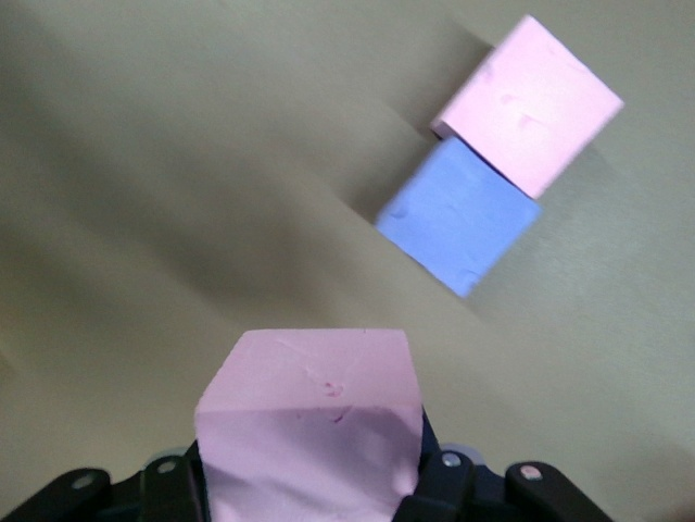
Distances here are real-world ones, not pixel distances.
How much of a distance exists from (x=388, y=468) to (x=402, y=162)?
19.8 centimetres

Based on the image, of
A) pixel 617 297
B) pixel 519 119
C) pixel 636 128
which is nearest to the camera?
pixel 519 119

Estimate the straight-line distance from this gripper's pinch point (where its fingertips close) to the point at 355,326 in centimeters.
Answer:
13.4

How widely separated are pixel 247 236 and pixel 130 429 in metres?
0.189

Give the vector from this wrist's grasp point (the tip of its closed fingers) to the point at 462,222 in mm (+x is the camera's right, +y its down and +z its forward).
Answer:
(70, -81, 58)

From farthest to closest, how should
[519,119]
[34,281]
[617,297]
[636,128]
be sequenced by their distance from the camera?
[34,281], [617,297], [636,128], [519,119]

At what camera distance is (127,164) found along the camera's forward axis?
0.926ft

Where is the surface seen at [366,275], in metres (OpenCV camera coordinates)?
(0.011, 0.009, 0.287)

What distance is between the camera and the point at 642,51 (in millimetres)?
243

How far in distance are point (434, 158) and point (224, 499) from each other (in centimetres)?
17.5

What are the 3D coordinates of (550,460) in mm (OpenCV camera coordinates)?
(147, 146, 307)

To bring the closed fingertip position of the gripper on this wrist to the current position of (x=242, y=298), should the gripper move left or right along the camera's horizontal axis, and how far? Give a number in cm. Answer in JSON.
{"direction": "left", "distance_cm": 6.5}

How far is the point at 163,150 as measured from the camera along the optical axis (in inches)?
10.96

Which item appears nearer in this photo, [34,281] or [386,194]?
[386,194]

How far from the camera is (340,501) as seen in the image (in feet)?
0.375

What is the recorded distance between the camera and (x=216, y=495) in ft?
0.376

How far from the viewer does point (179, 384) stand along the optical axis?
1.048 feet

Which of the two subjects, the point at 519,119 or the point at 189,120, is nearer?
the point at 519,119

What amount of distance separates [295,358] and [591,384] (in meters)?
0.247

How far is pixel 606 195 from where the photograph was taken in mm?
262

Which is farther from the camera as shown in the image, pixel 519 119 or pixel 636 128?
pixel 636 128

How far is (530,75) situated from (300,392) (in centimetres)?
18.3

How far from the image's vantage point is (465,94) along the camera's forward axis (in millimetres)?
207

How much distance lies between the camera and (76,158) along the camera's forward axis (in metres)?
0.284

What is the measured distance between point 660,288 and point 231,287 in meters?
0.288

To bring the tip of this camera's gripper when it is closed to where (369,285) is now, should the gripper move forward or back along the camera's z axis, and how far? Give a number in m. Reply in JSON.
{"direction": "forward", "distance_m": 0.125}

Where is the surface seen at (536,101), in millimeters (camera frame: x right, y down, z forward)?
(91, -79, 204)
